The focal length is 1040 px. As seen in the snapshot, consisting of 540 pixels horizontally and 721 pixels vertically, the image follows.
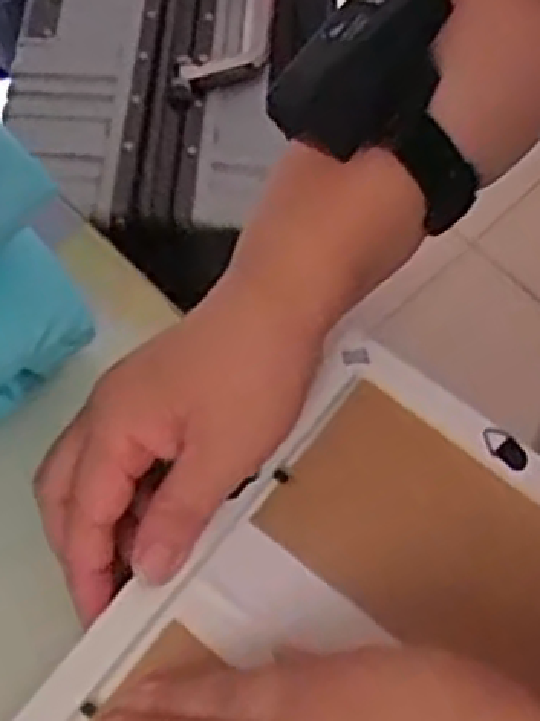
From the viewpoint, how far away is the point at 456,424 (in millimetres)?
422

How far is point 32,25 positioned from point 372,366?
479 millimetres

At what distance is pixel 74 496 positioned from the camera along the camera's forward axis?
1.268 ft

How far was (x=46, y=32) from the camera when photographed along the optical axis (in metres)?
0.767

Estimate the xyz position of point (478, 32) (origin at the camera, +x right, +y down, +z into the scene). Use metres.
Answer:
(0.075, -0.119, 0.366)

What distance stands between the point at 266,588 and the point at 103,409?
3.55 inches

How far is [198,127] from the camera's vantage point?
28.33 inches

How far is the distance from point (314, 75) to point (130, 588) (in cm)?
19.4

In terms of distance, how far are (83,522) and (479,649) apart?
152mm

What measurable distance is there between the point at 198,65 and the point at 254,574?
44.7cm

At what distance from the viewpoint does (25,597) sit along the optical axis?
1.344 feet

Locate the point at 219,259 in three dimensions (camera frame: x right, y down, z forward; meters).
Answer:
(-0.034, -0.069, 0.695)

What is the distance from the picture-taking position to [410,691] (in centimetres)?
32.5

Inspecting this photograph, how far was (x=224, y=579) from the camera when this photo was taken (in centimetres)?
40.1

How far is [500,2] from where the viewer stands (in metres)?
0.363

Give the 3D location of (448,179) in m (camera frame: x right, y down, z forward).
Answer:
(0.069, -0.070, 0.394)

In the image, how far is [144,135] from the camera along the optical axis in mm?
714
